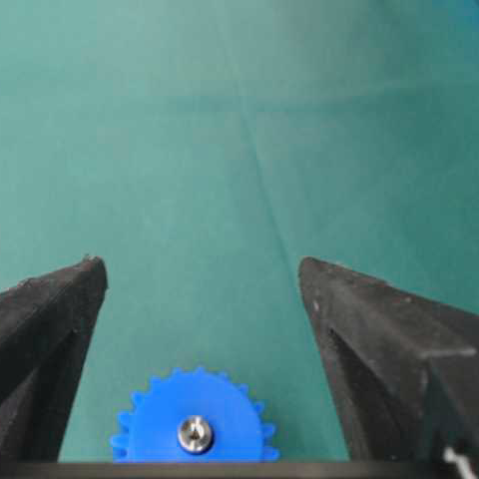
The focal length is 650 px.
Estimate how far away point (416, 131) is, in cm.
38.5
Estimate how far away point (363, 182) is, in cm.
36.2
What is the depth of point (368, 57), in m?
0.417
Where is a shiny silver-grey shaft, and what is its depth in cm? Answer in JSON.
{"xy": [196, 433], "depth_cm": 23.4}
